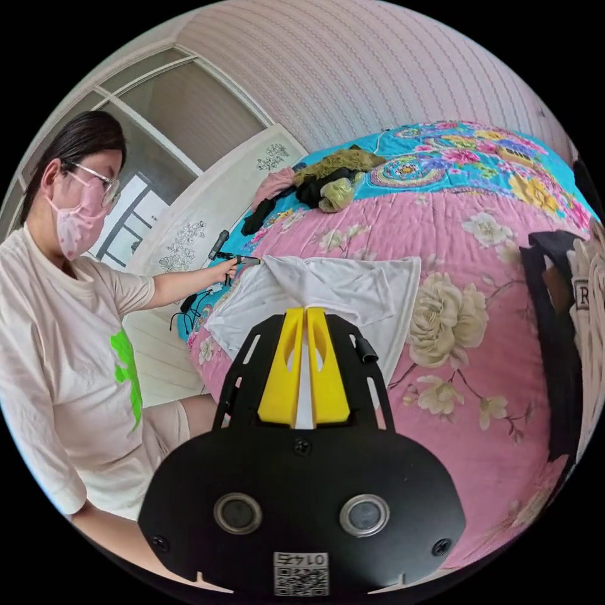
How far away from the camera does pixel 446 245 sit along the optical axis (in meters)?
0.30

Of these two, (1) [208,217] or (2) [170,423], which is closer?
(2) [170,423]

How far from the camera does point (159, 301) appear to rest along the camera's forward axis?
1.579ft

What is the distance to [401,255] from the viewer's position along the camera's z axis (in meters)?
0.38

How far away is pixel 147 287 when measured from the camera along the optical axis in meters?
0.44

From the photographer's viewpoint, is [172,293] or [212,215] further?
[212,215]

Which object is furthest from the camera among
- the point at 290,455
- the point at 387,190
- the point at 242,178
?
the point at 242,178

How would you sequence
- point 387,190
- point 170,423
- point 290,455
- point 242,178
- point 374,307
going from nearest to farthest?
1. point 290,455
2. point 374,307
3. point 170,423
4. point 387,190
5. point 242,178

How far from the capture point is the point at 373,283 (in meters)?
0.37

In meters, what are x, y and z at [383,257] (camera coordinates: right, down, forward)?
(0.198, -0.129, 0.404)

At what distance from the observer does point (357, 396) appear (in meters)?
0.06

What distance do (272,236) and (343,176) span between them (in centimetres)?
42.4

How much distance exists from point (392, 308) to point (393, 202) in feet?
1.26

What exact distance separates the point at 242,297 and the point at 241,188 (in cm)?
105.6

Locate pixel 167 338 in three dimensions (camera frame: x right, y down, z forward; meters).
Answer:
(-1.099, 0.232, 1.166)

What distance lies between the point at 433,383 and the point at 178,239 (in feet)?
4.68

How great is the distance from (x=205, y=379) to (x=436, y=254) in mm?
811

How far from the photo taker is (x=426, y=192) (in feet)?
1.34

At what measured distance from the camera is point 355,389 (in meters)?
0.07

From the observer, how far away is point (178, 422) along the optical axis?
40.9 centimetres

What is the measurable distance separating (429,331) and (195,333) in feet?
3.11

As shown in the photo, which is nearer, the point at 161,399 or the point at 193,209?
the point at 193,209

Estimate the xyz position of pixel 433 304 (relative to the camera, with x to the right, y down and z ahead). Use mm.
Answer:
(251, -10, 287)
